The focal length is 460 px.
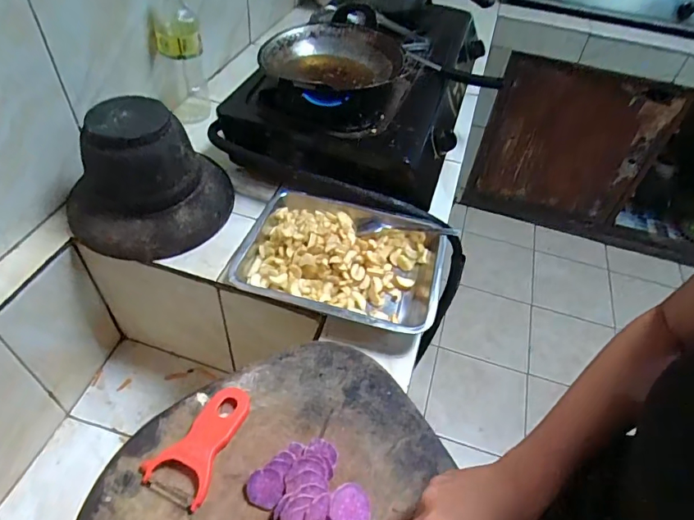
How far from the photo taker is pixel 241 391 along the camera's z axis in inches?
19.07

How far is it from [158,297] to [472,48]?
870mm

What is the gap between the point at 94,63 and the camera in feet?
2.281

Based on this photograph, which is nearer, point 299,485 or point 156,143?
point 299,485

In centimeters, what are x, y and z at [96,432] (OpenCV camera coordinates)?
(-42.2, 29.1, 77.1)

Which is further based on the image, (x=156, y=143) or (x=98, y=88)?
(x=98, y=88)

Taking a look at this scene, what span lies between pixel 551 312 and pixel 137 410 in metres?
1.394

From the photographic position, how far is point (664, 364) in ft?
1.201

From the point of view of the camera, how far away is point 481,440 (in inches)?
51.79

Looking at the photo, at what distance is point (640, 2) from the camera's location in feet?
4.629

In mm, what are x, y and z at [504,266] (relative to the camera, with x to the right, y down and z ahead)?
(597, 26, 1727)

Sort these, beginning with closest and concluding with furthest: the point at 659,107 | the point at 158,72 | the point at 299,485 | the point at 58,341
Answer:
the point at 299,485 < the point at 58,341 < the point at 158,72 < the point at 659,107

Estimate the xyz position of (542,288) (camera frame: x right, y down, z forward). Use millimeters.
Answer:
(727, 105, 1700)

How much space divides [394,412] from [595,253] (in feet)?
5.416

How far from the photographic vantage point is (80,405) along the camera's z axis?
31.34 inches

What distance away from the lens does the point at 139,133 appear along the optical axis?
59.5 centimetres

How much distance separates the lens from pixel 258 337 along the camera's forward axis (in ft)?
2.328

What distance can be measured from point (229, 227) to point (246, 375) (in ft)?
1.006

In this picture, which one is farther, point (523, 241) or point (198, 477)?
point (523, 241)

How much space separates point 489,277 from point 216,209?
1176 millimetres

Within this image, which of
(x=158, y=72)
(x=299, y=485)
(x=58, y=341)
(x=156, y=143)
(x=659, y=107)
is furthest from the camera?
(x=659, y=107)

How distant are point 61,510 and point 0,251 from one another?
40.0cm

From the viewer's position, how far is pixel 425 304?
0.656m
